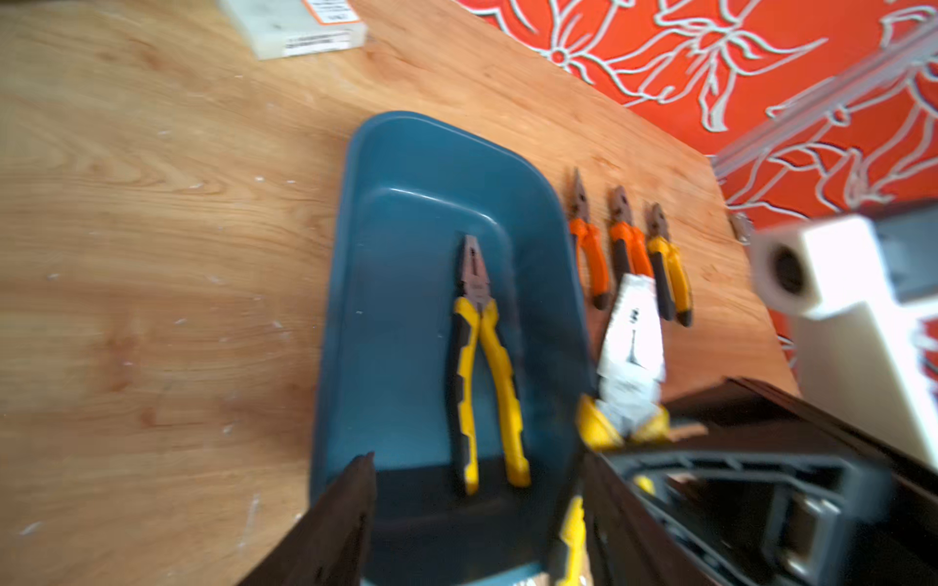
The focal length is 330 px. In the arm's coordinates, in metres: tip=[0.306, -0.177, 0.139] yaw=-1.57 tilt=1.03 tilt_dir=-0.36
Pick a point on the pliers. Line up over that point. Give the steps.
Pliers: pixel (584, 233)
Spot straight below the gripper: (367, 464)
Offset right in the image: about 0.193 m
Offset up in the image: about 0.202 m
Image right, in the arm's axes = (cos(yaw), sin(yaw)) = (cos(-1.57), sin(-1.57)) = (0.001, -1.000)
Image up, in the arm's axes = (-sin(yaw), cos(yaw)) = (1.000, 0.001)
Move = offset right * image right + offset up * image up = 0.193 * (0.001, -1.000) + 0.202 * (1.000, 0.001) = (0.202, -0.193) m
Goal = tip + move = (0.306, -0.177) + (0.202, -0.193) = (0.508, -0.370) m
Distance to move = sqrt(0.202^2 + (-0.193)^2) = 0.279 m
Lined up before the move (within 0.02 m)? 0.279 >= 0.02, so no
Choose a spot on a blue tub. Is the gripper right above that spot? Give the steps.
Blue tub: pixel (435, 186)
Spot straight below the gripper: (367, 464)
Offset right in the image: about 0.023 m
Offset up in the image: about 0.189 m
Image right, in the arm's axes = (cos(yaw), sin(yaw)) = (cos(-1.57), sin(-1.57)) = (0.001, -1.000)
Image up, in the arm's axes = (-sin(yaw), cos(yaw)) = (1.000, 0.001)
Move = offset right * image right + offset up * image up = 0.023 * (0.001, -1.000) + 0.189 * (1.000, 0.001) = (0.189, -0.023) m
Goal = tip + move = (0.306, -0.177) + (0.189, -0.023) = (0.495, -0.200) m
Distance to move = sqrt(0.189^2 + (-0.023)^2) = 0.190 m
Lined up (within 0.02 m)? 0.190 >= 0.02, so no
